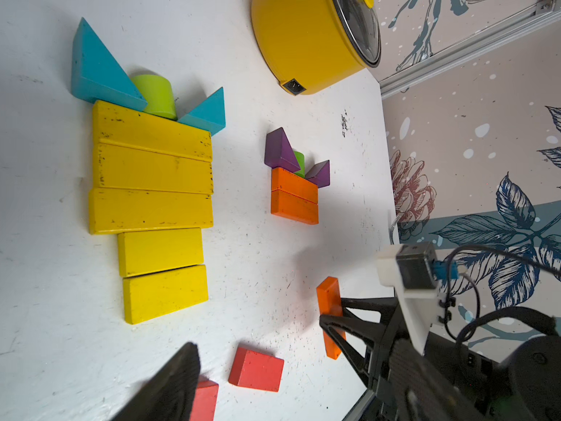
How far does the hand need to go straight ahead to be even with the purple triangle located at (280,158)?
0.24 m.
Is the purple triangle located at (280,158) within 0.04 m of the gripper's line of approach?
Yes.
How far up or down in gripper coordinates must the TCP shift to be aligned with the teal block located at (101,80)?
0.09 m up.
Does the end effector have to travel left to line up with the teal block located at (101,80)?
Yes.
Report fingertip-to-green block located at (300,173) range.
0.28 m.
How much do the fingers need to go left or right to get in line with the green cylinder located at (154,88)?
0.12 m left.
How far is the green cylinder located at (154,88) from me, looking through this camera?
0.20 m.
